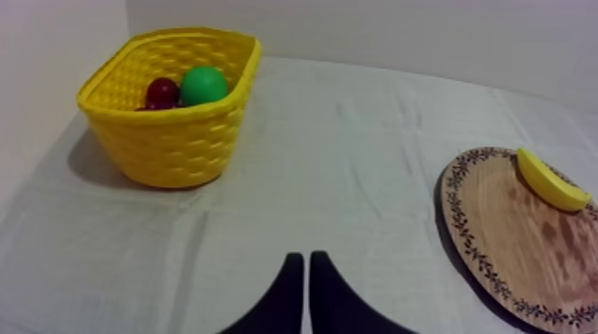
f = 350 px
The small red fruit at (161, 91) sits 0.427 m from the camera.
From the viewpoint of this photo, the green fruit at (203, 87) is 0.413 m away.
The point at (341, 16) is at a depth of 0.577 m.
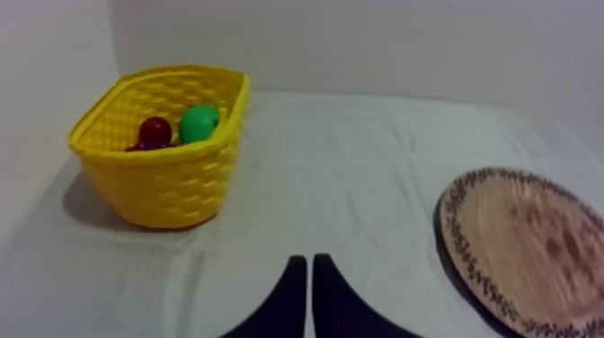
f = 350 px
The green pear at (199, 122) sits 0.420 m from the camera.
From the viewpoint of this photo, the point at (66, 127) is 0.465 m away.
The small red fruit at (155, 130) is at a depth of 0.432 m.
